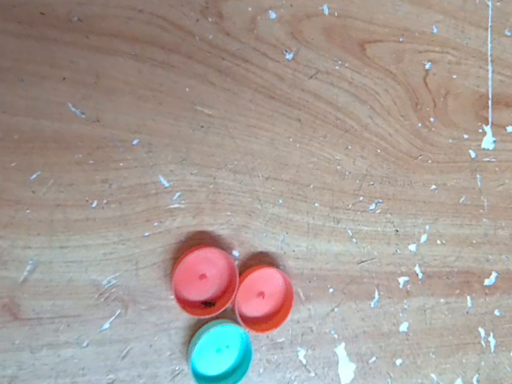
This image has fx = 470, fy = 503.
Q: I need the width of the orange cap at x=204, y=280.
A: Around 2.6 centimetres across.
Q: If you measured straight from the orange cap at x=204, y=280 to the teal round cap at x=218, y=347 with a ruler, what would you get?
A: About 2.7 centimetres, straight-line.
